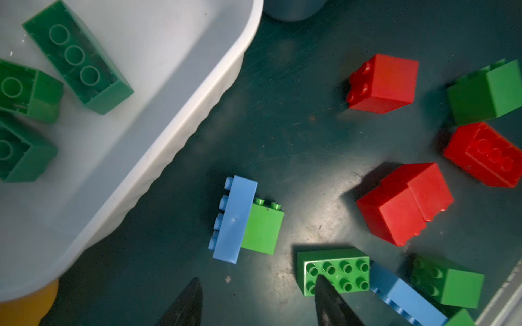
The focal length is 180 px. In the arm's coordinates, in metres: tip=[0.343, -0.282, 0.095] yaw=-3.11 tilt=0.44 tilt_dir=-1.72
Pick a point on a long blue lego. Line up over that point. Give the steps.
Long blue lego: at (234, 220)
Going straight down, the gripper lands at: (248, 236)
Offset right in the image ≈ -0.011 m
Offset up in the image ≈ 0.017 m
Image right, in the arm's axes = (cos(yaw), sin(yaw)) = (cos(-3.11), sin(-3.11)) = (-1.000, -0.032)
Image up, in the arm's axes = (-sin(yaw), cos(yaw)) = (0.032, -1.000)
Move = offset right · image right + offset up · image up = -0.011 · (-1.000, -0.032) + 0.017 · (0.032, -1.000) = (0.012, -0.017) m
Goal = tip + move = (0.343, -0.282) + (0.012, -0.017) = (0.355, -0.299) m
Length of the move = √(0.012² + (-0.017)²) = 0.021 m
Lined up before moving (within 0.02 m)? 0.021 ≥ 0.02, so no
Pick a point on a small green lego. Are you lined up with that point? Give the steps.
Small green lego: at (262, 228)
Going straight down, the gripper lands at: (248, 236)
Offset right in the image ≈ 0.012 m
Offset up in the image ≈ 0.007 m
Image right, in the arm's axes = (cos(yaw), sin(yaw)) = (cos(-3.11), sin(-3.11)) = (-1.000, -0.032)
Image up, in the arm's axes = (-sin(yaw), cos(yaw)) = (0.032, -1.000)
Move = offset right · image right + offset up · image up = 0.012 · (-1.000, -0.032) + 0.007 · (0.032, -1.000) = (-0.012, -0.007) m
Goal = tip + move = (0.343, -0.282) + (-0.012, -0.007) = (0.331, -0.289) m
Length of the move = √((-0.012)² + (-0.007)²) = 0.014 m
Lined up (within 0.02 m)? 0.014 < 0.02, so yes
